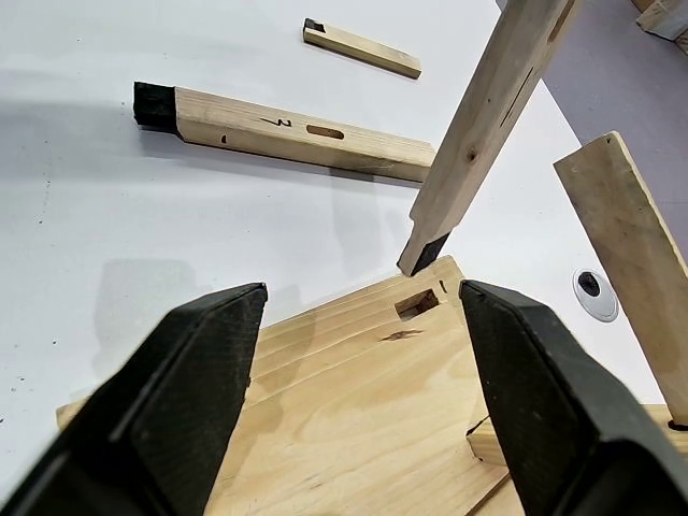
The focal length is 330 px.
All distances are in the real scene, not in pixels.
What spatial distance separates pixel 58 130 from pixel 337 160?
0.19 meters

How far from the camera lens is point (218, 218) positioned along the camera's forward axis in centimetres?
22.6

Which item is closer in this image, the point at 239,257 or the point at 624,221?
the point at 624,221

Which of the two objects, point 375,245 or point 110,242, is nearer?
point 110,242

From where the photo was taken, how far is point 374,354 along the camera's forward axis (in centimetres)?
19.5

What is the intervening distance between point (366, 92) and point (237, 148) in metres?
0.17

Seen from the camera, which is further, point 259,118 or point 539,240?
point 539,240

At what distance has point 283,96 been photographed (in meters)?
0.30

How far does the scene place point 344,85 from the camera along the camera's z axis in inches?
13.20

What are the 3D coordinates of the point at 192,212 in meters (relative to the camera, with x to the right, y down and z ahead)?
(-0.110, -0.042, 0.221)

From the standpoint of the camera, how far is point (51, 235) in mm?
186

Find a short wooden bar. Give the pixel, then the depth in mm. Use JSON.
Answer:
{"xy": [359, 48], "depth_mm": 352}

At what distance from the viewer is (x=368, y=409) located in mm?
180

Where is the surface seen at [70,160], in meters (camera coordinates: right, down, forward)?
(-0.181, -0.072, 0.206)

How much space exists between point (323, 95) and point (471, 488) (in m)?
0.34

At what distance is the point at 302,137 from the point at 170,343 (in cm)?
22.3

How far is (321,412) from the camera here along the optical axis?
0.564 ft

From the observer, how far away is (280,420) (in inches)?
6.48
